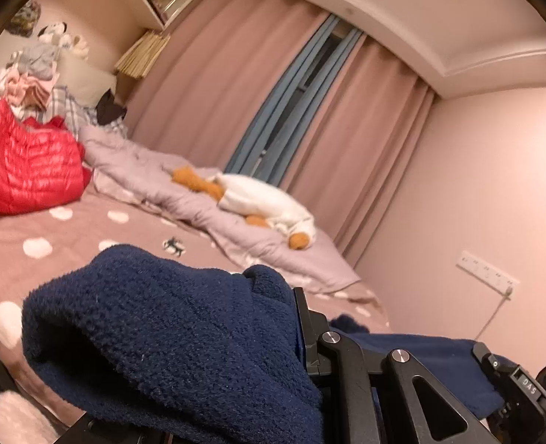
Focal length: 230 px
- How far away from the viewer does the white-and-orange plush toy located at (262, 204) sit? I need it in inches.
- 38.4 inches
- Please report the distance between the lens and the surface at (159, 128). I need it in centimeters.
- 140.1 centimeters
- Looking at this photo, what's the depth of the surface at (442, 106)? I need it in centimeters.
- 136.4 centimeters
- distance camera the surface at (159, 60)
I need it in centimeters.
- 124.7 centimeters
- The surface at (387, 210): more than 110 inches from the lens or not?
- No
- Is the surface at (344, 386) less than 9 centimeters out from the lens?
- Yes
